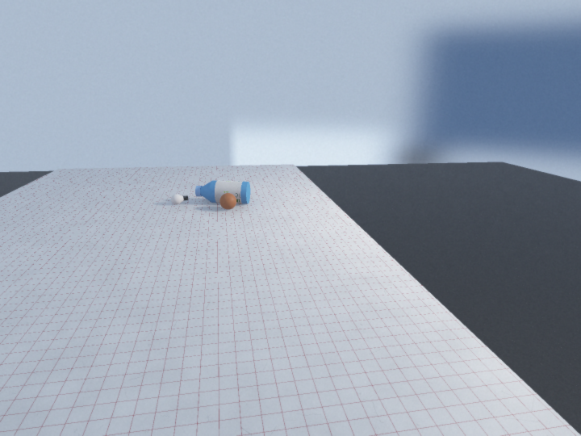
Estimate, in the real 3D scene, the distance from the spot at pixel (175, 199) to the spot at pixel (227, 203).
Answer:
6 in
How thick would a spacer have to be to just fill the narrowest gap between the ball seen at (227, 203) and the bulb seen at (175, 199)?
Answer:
4 in
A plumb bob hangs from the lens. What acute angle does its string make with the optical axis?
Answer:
72°
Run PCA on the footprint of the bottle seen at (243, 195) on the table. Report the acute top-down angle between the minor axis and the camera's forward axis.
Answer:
5°
